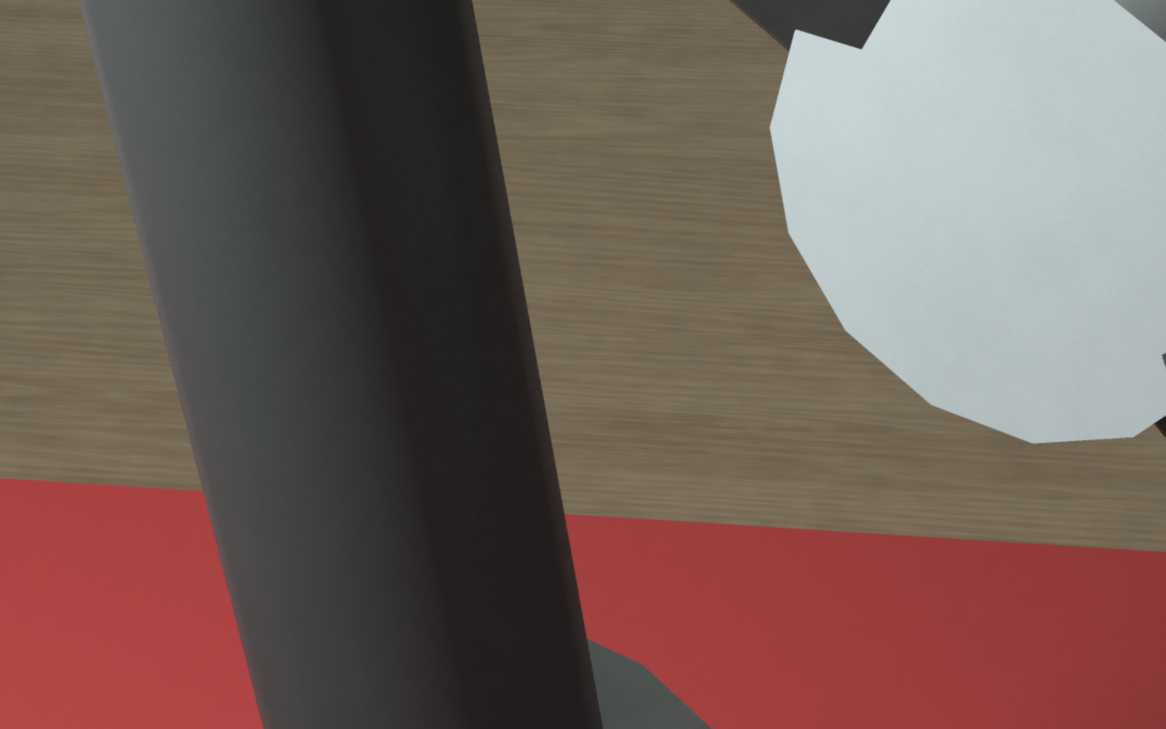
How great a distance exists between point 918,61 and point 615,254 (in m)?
2.090

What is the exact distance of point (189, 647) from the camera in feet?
3.308

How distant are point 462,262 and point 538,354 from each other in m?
1.882

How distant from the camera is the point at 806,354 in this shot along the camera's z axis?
2445mm

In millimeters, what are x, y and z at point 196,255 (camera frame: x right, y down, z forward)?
(-83, -23, 558)

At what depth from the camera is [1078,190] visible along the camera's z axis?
0.501m

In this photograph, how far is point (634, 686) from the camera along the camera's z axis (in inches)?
26.91

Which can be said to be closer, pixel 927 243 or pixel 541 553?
pixel 927 243

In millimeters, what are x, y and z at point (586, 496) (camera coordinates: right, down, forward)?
(3, 115, 2263)

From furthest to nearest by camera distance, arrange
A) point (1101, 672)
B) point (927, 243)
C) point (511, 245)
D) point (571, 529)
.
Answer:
point (571, 529) > point (1101, 672) > point (511, 245) > point (927, 243)

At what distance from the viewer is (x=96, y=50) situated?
0.558 meters

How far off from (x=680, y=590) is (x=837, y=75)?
532 mm

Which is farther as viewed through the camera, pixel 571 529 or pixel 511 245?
pixel 571 529

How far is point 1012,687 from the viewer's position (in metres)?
0.984

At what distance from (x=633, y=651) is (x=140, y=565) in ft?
0.679

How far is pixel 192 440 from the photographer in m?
0.606

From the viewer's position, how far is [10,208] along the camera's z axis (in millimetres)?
2688

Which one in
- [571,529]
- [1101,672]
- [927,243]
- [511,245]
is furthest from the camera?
[571,529]

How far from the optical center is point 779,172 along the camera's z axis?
1.792 feet

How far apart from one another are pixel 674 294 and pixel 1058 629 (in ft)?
5.040

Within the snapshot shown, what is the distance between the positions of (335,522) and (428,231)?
0.071 m

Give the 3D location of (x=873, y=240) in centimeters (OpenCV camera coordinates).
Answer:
(6.0, -2.6, 53.9)
